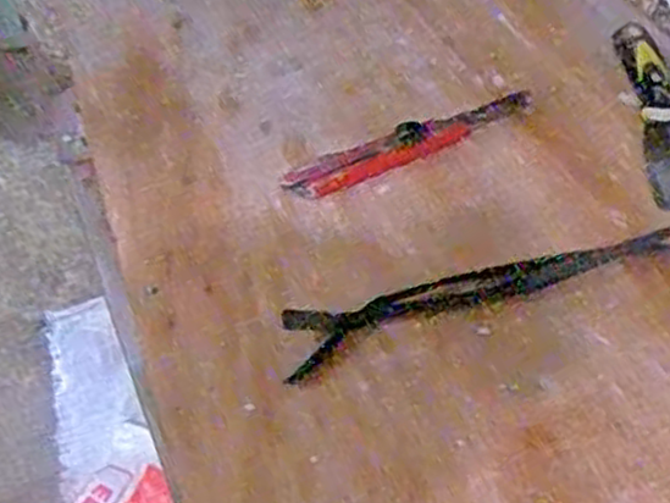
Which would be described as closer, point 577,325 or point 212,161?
point 577,325

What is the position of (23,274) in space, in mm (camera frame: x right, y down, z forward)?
(-593, 43, 1729)

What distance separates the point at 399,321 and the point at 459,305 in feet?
0.122

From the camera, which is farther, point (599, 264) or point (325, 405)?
point (599, 264)

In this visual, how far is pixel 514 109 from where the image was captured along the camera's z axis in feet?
2.074

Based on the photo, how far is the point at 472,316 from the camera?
0.509m

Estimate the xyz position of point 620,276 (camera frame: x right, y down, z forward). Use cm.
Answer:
(17.1, 1.5, 52.6)

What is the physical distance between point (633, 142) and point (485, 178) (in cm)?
11.6

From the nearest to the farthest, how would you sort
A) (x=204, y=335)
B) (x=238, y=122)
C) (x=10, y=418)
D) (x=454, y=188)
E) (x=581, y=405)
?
(x=581, y=405) < (x=204, y=335) < (x=454, y=188) < (x=238, y=122) < (x=10, y=418)

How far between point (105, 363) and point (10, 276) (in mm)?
383

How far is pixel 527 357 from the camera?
1.608ft

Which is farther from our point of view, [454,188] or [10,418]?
[10,418]

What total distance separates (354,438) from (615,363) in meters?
0.151

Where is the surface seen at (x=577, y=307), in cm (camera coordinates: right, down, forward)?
(14.2, 3.2, 51.2)

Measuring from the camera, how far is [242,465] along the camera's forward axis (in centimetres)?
45.2

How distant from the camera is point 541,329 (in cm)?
50.3

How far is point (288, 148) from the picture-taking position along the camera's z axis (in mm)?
607

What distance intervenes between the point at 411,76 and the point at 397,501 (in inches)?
13.68

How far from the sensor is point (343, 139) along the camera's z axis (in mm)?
615

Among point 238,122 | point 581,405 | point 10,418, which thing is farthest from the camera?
point 10,418

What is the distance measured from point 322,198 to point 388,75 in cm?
14.3

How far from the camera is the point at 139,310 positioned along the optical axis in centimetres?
52.9

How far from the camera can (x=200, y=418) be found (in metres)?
0.472
